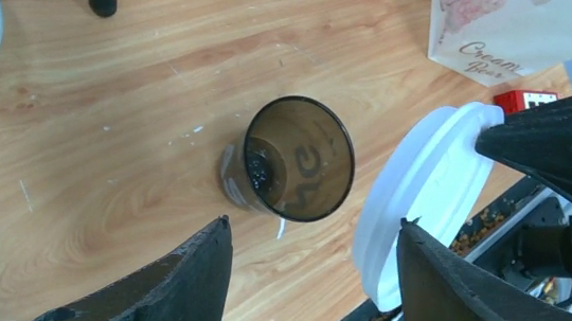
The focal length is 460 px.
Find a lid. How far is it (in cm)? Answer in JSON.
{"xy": [430, 181], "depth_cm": 15.8}
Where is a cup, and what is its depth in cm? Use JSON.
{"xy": [286, 165], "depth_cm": 40.9}
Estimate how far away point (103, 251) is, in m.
0.328
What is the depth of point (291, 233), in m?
0.412
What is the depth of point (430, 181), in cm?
15.8
